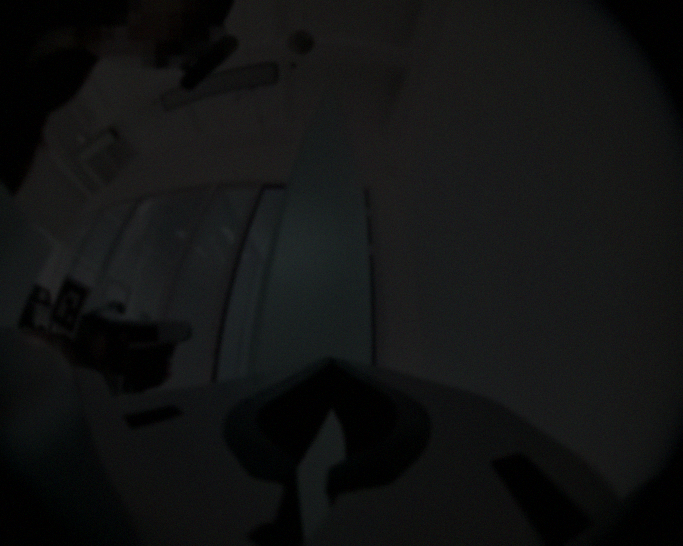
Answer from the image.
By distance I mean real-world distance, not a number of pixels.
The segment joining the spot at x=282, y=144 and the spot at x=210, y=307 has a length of 69.9 inches.
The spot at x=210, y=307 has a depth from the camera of 34.3 inches.
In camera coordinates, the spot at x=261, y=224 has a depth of 45.2 inches.
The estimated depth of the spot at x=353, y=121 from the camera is 74.3 inches.
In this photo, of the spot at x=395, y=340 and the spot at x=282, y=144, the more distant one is the spot at x=282, y=144.
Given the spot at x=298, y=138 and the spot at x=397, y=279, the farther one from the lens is the spot at x=298, y=138.
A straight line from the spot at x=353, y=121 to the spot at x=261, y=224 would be 79.4 inches long.
